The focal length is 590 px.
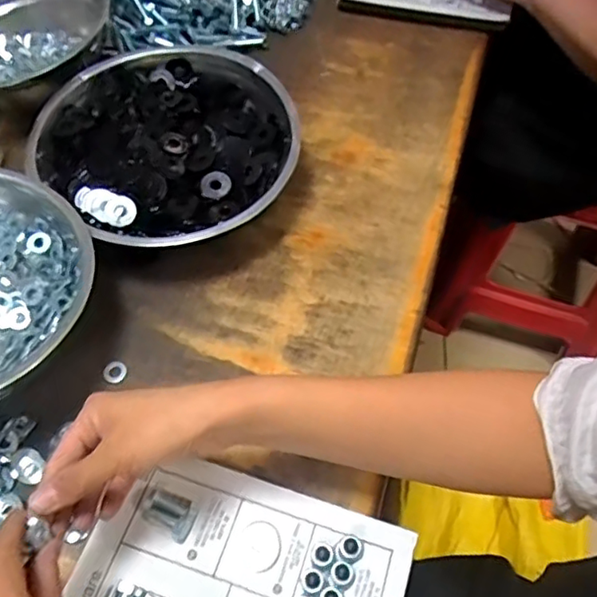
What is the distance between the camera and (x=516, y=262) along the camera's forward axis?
1.492 meters

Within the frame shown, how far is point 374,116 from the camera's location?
691 mm

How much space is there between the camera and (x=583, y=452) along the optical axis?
347 mm

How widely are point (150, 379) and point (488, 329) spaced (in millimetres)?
1059

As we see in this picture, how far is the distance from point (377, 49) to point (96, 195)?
1.355 ft

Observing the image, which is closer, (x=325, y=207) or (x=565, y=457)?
(x=565, y=457)

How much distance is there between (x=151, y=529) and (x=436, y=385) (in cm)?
23.5

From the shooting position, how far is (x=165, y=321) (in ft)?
1.773

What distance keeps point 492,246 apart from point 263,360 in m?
0.755

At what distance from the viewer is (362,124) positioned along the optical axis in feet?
2.246

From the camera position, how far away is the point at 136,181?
59.7 cm

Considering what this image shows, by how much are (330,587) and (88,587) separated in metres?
0.172

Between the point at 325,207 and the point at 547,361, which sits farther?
the point at 547,361

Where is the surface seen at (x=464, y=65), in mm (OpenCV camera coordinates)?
(209, -294, 747)

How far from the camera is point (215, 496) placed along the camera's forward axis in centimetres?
45.1

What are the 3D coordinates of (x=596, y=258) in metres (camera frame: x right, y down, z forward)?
(0.747, -0.101, 1.488)

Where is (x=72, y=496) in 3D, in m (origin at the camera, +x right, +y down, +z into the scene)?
(-0.136, 0.119, 0.356)

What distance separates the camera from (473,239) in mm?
1142

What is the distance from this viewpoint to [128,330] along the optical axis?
53.5 cm

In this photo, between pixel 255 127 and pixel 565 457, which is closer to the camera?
pixel 565 457

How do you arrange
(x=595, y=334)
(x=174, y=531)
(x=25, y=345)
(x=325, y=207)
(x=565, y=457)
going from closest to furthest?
(x=565, y=457) < (x=174, y=531) < (x=25, y=345) < (x=325, y=207) < (x=595, y=334)

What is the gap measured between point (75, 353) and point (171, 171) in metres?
0.209

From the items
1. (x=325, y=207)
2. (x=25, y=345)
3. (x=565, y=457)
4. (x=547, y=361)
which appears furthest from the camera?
(x=547, y=361)
